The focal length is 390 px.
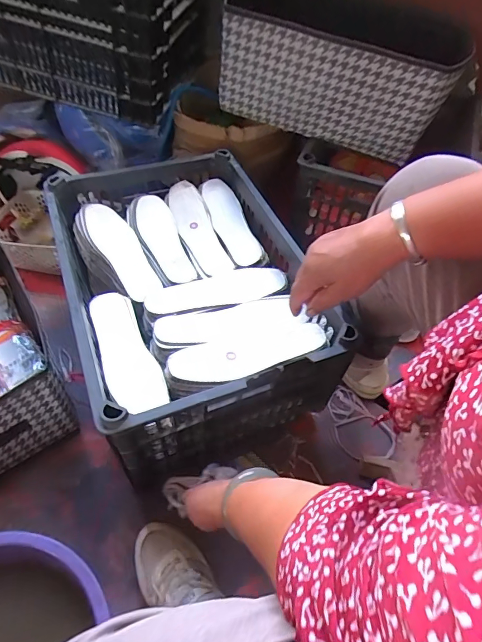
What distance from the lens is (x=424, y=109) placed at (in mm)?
701

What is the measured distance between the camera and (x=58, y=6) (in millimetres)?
724

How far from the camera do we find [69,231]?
73.9 cm

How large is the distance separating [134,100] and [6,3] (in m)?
0.271

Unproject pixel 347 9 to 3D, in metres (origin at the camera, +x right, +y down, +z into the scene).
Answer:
(0.246, -0.724, 0.904)

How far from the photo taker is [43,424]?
633 mm

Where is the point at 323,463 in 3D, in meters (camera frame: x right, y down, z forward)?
(0.146, 0.252, 0.690)

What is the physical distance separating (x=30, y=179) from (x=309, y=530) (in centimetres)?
111.0

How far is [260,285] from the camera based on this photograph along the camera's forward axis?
638 millimetres

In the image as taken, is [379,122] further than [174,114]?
No

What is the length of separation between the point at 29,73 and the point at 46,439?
77.9 centimetres

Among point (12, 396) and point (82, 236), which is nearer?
point (12, 396)

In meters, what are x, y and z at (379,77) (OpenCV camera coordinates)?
(0.241, -0.424, 0.679)

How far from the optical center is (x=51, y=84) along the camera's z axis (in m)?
0.862

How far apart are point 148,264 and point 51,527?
1.471 ft

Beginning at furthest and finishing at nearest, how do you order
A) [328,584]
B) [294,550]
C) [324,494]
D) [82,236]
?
[82,236]
[324,494]
[294,550]
[328,584]

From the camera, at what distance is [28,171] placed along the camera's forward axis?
100.2 centimetres

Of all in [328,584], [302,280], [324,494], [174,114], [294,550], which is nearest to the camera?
[328,584]

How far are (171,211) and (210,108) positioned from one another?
492 mm

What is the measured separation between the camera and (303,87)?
737 millimetres

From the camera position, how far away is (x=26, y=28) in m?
0.756

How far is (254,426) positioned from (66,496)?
32.9cm

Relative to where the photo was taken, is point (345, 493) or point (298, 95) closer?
point (345, 493)
